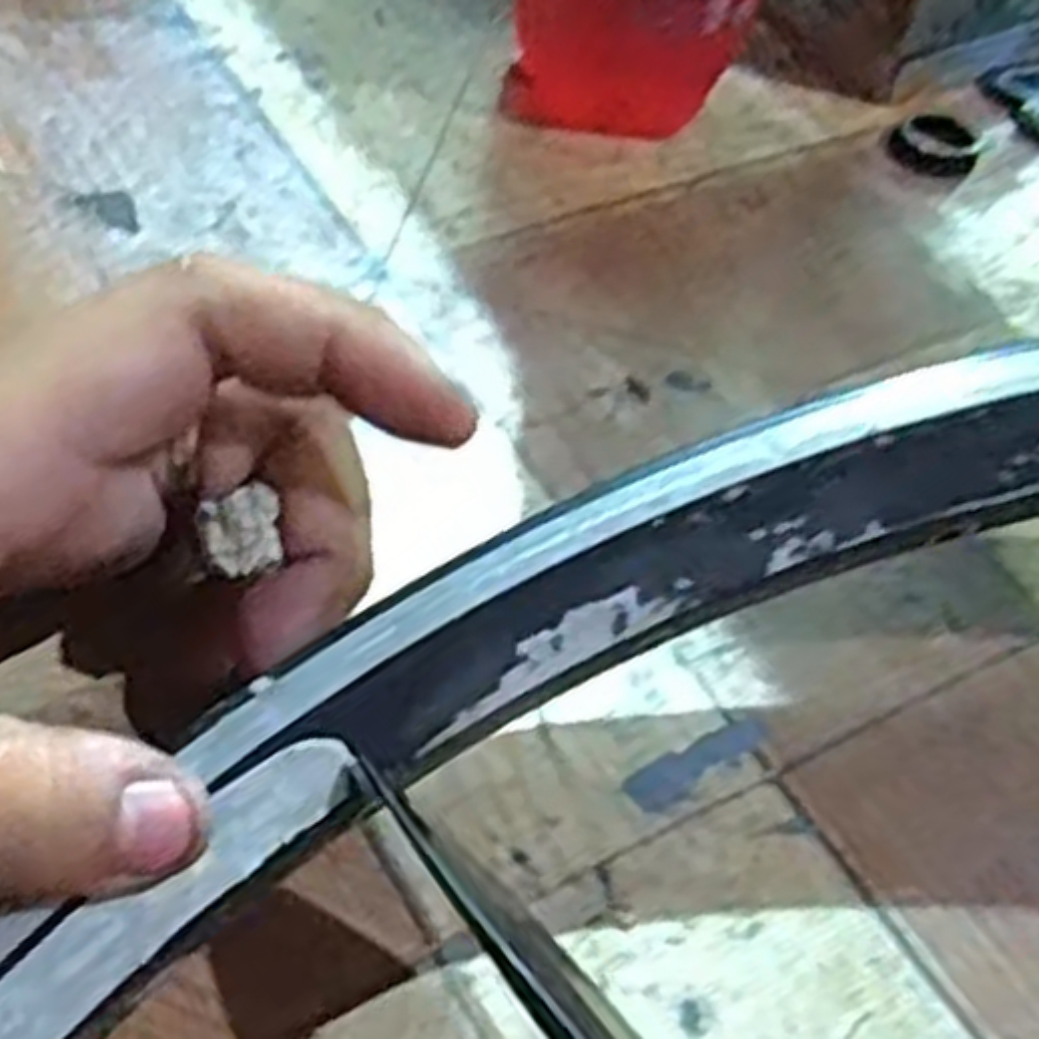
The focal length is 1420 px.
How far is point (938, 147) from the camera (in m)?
0.339
